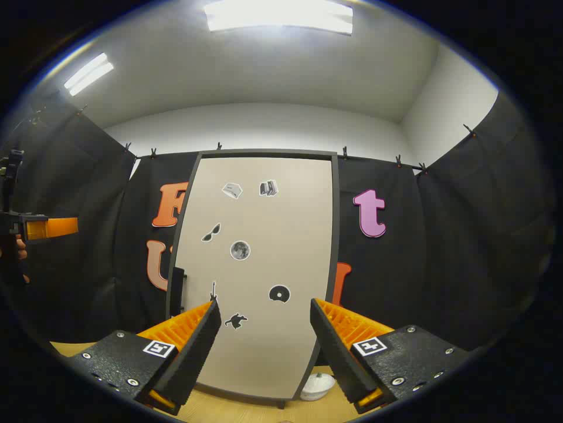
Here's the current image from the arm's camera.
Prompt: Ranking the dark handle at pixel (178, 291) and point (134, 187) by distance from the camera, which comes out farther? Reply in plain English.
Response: Checking the dark handle at pixel (178, 291) against point (134, 187), the farther from the camera turns out to be point (134, 187).

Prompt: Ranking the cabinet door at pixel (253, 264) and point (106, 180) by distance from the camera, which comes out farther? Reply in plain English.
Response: Checking the cabinet door at pixel (253, 264) against point (106, 180), the farther from the camera turns out to be point (106, 180).

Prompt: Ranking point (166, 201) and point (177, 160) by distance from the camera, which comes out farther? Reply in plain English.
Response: Checking point (166, 201) against point (177, 160), the farther from the camera turns out to be point (177, 160).

